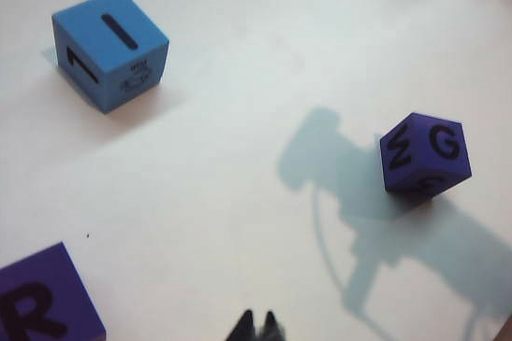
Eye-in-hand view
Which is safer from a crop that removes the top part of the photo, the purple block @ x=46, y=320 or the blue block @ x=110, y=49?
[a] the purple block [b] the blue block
a
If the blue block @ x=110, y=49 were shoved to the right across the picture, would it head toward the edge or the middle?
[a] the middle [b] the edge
a
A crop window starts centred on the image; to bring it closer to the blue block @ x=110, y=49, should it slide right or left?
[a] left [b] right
a
